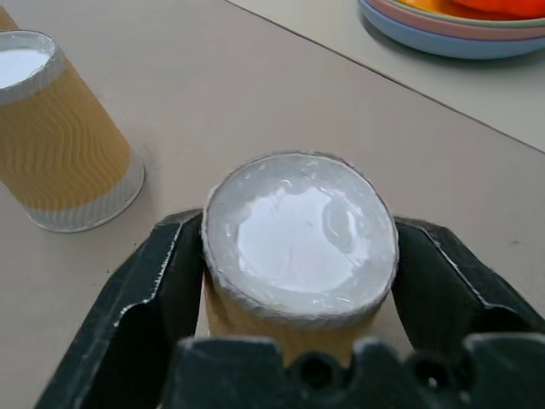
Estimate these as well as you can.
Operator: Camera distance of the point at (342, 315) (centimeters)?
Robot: 7.4 centimeters
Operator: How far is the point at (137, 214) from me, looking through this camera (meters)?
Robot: 0.199 meters
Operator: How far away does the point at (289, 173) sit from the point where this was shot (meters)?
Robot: 0.101 meters
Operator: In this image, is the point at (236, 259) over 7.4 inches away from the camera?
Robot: No
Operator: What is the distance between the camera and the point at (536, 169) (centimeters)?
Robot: 20.5 centimeters
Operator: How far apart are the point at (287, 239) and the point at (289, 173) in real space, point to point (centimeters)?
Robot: 2.2 centimeters
